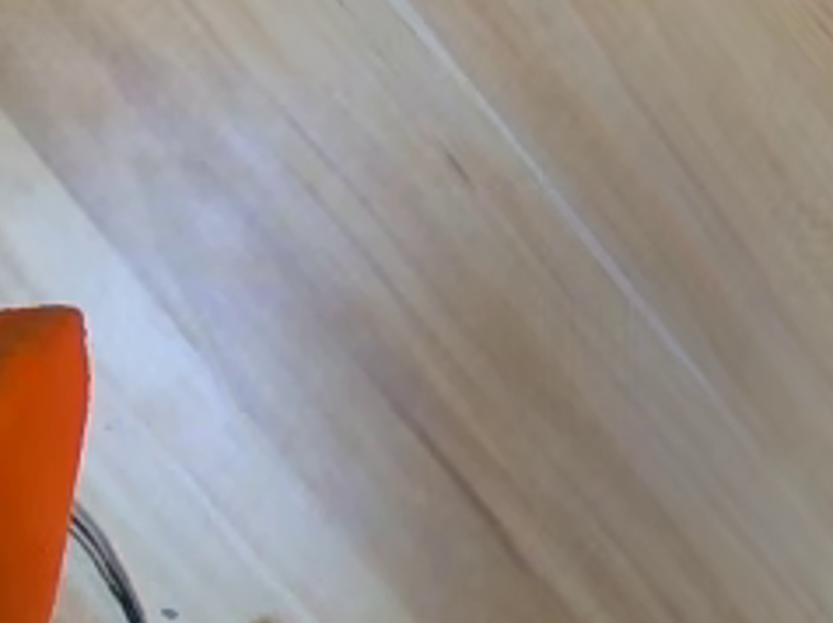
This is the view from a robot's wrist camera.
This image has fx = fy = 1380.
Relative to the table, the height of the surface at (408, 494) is 0.000 m.
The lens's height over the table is 0.329 m.
